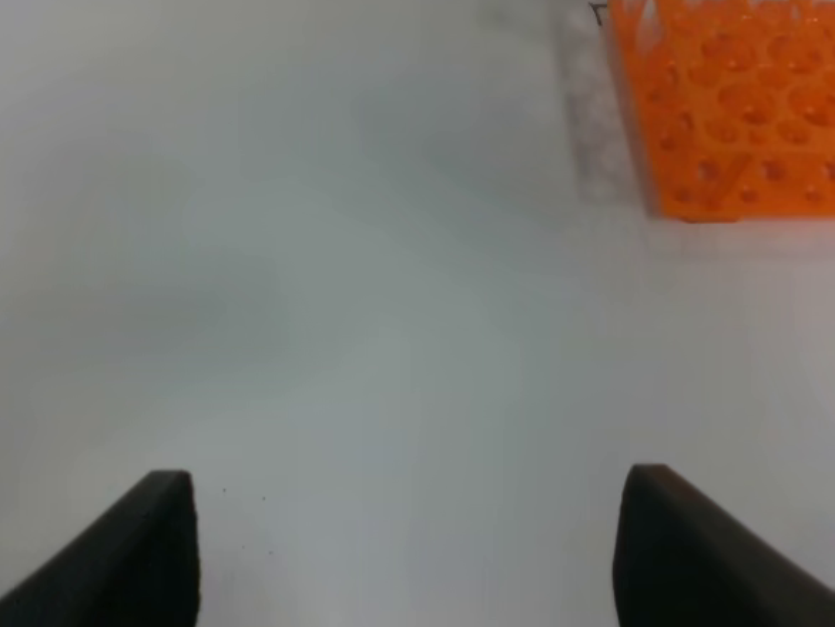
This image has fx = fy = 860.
how far left or right do the fingers have to go to be in line with the rack located at [728, 101]
Answer in centimeters. Answer in a sentence. Taken left-right from the claw, the rack located at [728, 101] is located 17.2cm to the right.
Estimate how far from the lens the rack located at [728, 101] is. Answer in centimeters. Answer in a sentence. Measured from the camera, the rack located at [728, 101] is 44.3cm away.
